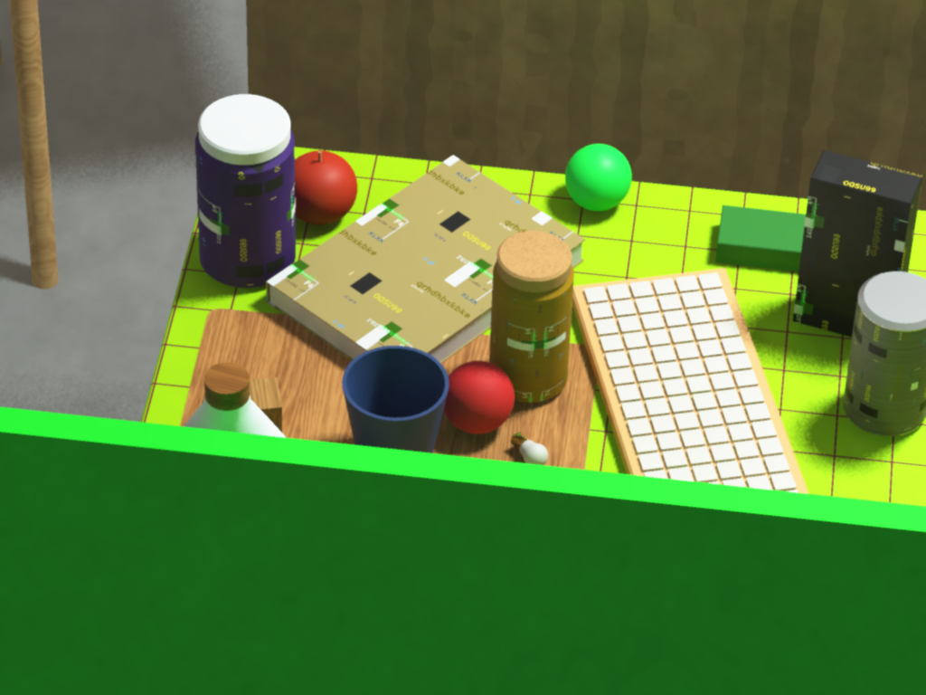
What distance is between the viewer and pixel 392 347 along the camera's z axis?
2.695 meters

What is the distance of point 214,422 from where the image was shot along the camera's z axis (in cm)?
234.6

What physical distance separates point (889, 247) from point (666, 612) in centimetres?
74.1

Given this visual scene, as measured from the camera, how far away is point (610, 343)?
2.796 meters

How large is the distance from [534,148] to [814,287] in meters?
0.483

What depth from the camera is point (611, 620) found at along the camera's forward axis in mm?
2096

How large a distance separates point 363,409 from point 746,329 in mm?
326

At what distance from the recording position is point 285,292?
9.246 feet

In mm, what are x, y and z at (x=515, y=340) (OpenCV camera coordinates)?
(41, -5, 2717)

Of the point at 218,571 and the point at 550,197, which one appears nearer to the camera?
the point at 218,571

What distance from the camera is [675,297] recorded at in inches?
111.66

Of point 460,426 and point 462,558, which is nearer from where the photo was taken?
point 462,558

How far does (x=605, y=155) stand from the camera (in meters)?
2.902

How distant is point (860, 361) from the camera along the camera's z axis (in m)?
2.711

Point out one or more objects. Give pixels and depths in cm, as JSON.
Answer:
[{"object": "ball", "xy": [598, 177], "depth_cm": 289.5}]

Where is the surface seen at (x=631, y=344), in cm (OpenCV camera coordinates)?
(13.4, -0.3, 279.6)

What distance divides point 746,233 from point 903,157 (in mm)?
343

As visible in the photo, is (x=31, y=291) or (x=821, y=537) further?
(x=31, y=291)
